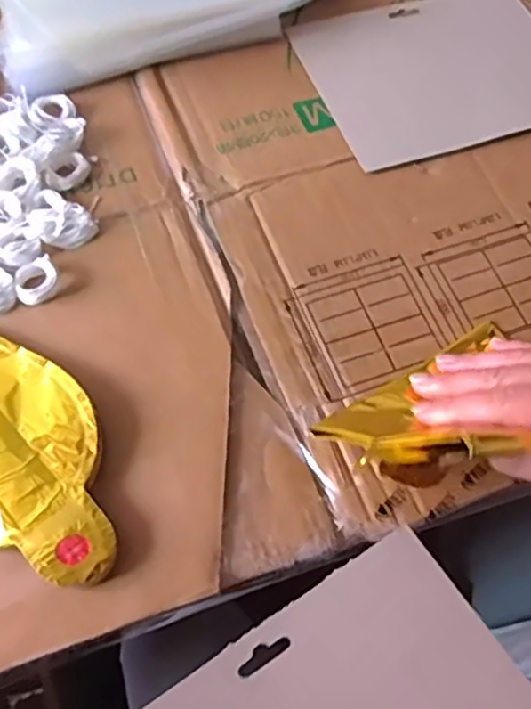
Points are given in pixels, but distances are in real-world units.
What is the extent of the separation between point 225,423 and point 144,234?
0.145 metres

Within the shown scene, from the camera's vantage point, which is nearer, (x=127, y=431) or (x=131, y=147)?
(x=127, y=431)

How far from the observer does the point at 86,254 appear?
43.9cm

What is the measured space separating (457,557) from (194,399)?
51.3cm

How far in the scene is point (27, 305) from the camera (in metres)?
0.417

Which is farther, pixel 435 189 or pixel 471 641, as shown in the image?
pixel 435 189

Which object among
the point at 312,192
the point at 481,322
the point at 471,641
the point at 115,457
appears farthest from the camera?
the point at 312,192

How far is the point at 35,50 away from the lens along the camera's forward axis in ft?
1.613

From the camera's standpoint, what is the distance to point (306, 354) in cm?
40.4

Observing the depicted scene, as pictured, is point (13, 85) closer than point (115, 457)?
No

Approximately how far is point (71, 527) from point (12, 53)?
0.346 metres

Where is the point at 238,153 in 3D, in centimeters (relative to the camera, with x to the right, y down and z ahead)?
(-1.8, -13.7, 48.4)

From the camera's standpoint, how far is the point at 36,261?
423mm

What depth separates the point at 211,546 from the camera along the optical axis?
0.344 m

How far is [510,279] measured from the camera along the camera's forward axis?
1.411 ft

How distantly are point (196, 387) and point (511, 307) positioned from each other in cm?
20.0

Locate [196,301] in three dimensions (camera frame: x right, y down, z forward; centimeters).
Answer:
(-4.2, -3.1, 42.0)

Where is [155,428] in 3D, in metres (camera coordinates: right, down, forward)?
(-0.061, 0.042, 0.375)

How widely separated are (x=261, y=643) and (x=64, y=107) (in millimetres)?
392

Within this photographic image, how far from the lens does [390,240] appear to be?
0.445 m

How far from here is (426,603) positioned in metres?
0.327

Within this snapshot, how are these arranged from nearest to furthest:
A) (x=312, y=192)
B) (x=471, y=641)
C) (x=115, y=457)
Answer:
(x=471, y=641)
(x=115, y=457)
(x=312, y=192)

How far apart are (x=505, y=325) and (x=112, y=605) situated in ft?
0.906
